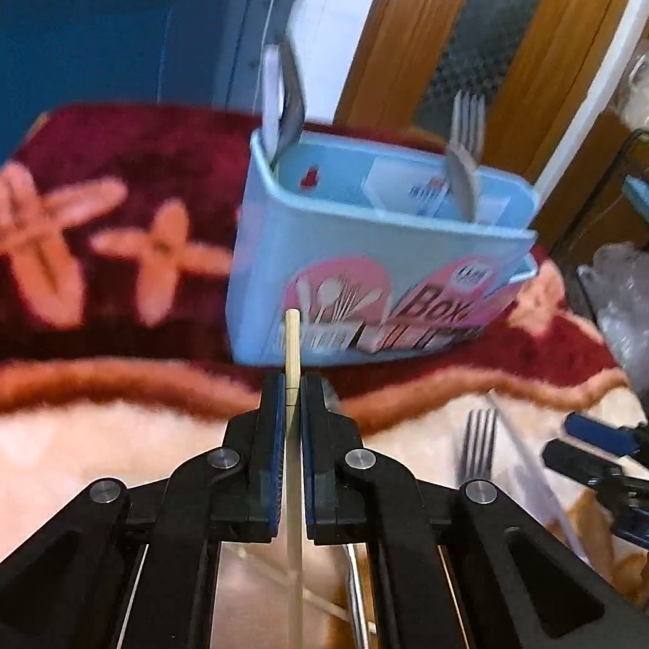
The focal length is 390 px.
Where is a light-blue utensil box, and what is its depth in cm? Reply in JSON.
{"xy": [280, 255], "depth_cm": 15.4}
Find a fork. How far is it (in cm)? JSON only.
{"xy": [468, 118], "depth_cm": 19.2}
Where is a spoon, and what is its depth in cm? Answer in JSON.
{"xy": [462, 180], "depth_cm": 19.5}
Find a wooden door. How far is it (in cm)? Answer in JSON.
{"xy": [492, 12], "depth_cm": 95.9}
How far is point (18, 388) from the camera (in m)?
0.153
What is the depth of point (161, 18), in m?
0.660
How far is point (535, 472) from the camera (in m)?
0.193
